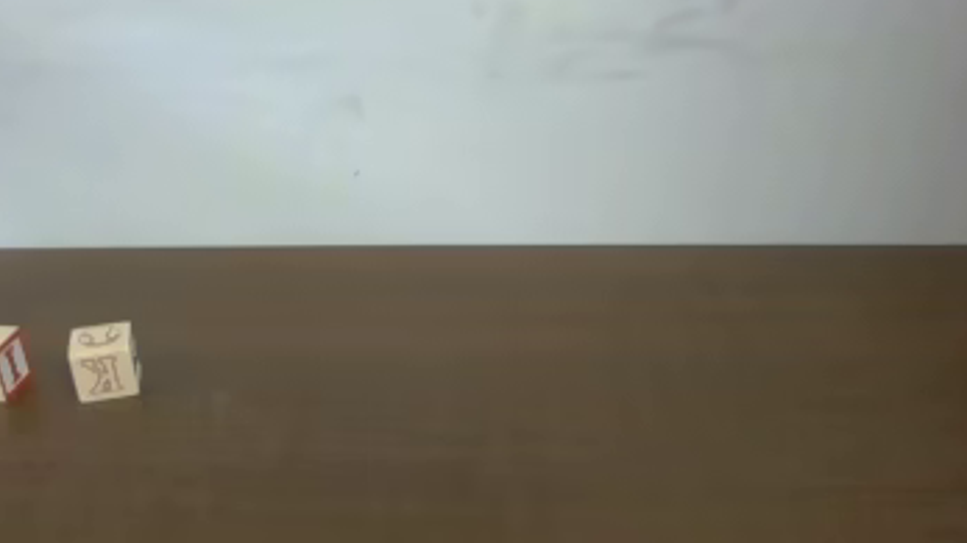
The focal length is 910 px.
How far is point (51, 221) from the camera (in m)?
0.642
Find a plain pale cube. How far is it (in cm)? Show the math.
Position in the image: (104, 352)
Edges: (99, 327), (109, 396)
Apparent size = sqrt((109 - 99)^2 + (396 - 327)^2) = 70 px
Real size: about 3.6 cm
Depth = focal length * real size / apparent size = 910 * 3.6 / 70 = 46.8 cm
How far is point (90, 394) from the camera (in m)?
0.465
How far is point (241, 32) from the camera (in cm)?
56.5
